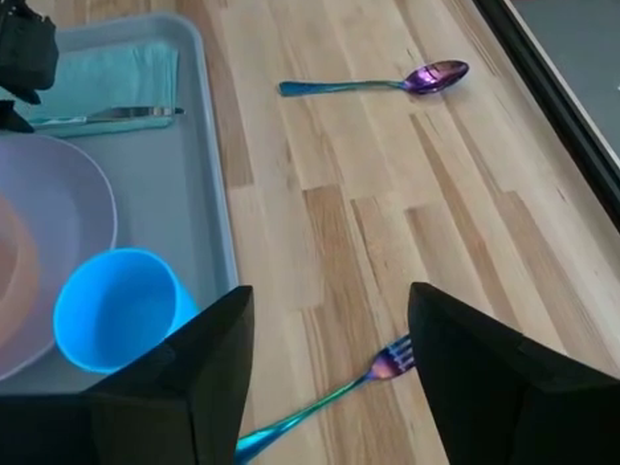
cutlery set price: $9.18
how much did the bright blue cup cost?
can't tell from the photo
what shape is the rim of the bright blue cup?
round
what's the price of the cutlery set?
$9.18
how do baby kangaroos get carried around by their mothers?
they ride in their mother's pouch.
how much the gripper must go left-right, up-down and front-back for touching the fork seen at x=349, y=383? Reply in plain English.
Head 0.038 m to the right, 0.184 m down and 0.187 m forward.
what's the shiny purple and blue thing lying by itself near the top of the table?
a spoon
